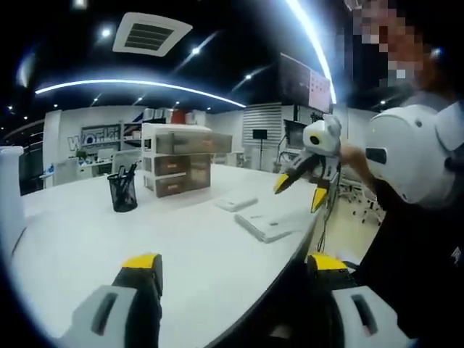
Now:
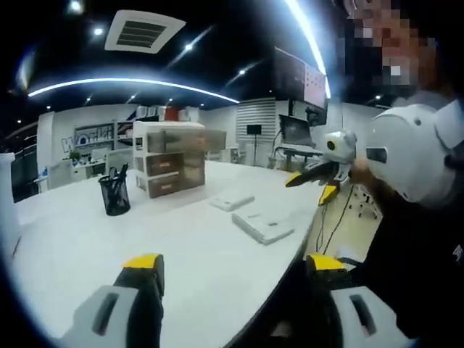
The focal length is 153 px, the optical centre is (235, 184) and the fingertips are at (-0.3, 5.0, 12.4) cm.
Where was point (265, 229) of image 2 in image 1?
[266, 228]
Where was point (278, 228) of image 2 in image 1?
[278, 228]
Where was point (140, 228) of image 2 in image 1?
[146, 226]
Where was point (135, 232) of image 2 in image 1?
[142, 229]
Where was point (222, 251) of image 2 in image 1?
[224, 249]
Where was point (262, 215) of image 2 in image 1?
[265, 216]
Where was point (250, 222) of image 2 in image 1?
[252, 222]
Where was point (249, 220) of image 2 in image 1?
[251, 220]
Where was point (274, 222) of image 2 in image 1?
[275, 222]
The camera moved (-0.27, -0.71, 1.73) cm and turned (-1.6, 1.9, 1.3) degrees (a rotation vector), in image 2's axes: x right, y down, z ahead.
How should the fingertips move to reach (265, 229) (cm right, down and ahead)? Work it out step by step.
In image 1: (266, 228)
Lens distortion: small
Corrected for the turn = (266, 228) rotated by (1.6, -1.9, -1.3) degrees = (261, 223)
Shift in y = 223 - 229 = -6 px, too small to triangulate
Depth: about 28.0 cm
Right of the camera: about 5.7 cm
Down from the camera: about 8.6 cm
Offset = (right, down, depth) - fingertips = (5.7, 8.6, 28.0) - (-0.3, 5.0, 12.4) = (6.0, 3.6, 15.6) cm
Between the fingers? no
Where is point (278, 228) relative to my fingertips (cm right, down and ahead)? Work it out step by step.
In image 1: (278, 228)
Lens distortion: small
Corrected for the turn = (278, 228) rotated by (1.6, -1.9, -1.3) degrees = (273, 222)
Shift in y = 222 - 228 = -6 px, too small to triangulate
Depth: about 28.3 cm
Right of the camera: about 8.4 cm
Down from the camera: about 8.7 cm
Offset = (right, down, depth) - fingertips = (8.4, 8.7, 28.3) - (-0.3, 5.0, 12.4) = (8.7, 3.7, 15.9) cm
Between the fingers? no
